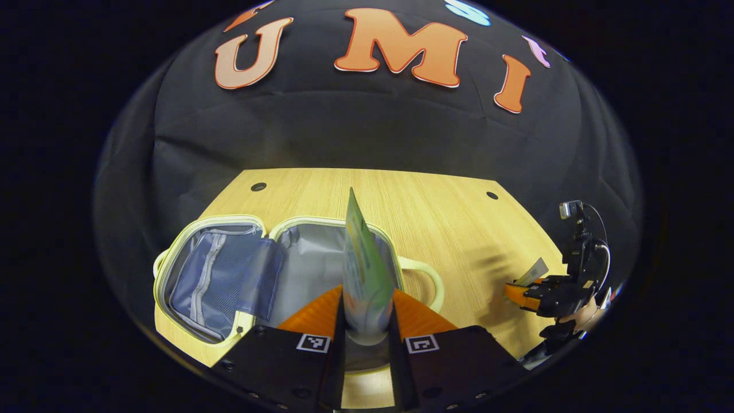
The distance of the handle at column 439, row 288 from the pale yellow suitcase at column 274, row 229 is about 292 millimetres.
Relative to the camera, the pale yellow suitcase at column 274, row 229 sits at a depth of 293 millimetres.
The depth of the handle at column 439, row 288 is 237 millimetres.
